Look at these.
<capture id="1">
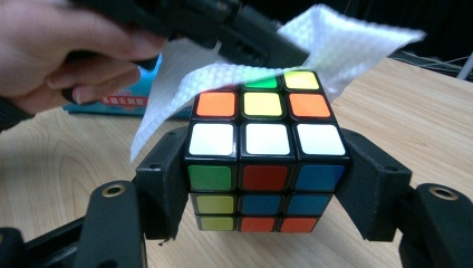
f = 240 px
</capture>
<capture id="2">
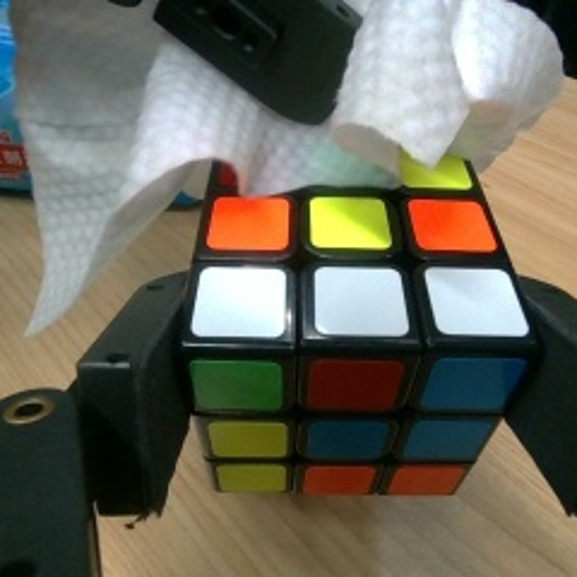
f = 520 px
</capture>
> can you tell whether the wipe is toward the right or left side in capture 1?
right
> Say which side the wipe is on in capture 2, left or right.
left
